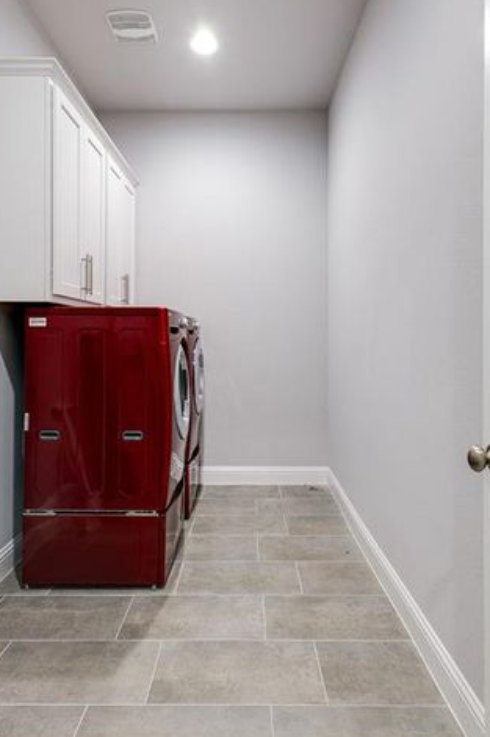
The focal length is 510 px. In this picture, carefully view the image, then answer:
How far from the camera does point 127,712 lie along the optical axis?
1.57 m

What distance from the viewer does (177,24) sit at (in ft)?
8.77

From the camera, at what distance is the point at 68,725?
152 centimetres

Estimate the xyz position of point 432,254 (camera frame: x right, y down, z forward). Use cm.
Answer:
(62, -38, 168)

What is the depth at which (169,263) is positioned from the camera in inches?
152

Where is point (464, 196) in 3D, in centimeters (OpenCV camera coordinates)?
(63, -50, 145)

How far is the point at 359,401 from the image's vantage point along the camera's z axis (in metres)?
2.83

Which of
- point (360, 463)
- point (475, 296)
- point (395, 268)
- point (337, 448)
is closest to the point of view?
point (475, 296)

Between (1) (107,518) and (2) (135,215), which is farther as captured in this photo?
(2) (135,215)

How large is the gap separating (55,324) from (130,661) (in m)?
1.36

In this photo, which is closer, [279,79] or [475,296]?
[475,296]

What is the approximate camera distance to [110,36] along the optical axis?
2.80 meters

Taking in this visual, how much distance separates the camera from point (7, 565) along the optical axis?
2.46 metres

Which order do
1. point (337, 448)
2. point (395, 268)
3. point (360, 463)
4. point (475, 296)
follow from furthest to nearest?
point (337, 448) → point (360, 463) → point (395, 268) → point (475, 296)

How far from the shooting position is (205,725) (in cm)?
152

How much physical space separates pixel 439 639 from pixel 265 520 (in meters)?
1.59

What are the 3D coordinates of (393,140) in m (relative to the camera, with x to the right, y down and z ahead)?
(0.62, -0.96, 2.10)

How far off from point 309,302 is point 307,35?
177 cm

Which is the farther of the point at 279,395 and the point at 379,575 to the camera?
the point at 279,395

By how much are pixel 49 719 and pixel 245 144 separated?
11.7ft

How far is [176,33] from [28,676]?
3.07 m

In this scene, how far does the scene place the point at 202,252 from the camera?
386 cm

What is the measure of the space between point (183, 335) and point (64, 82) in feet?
4.33
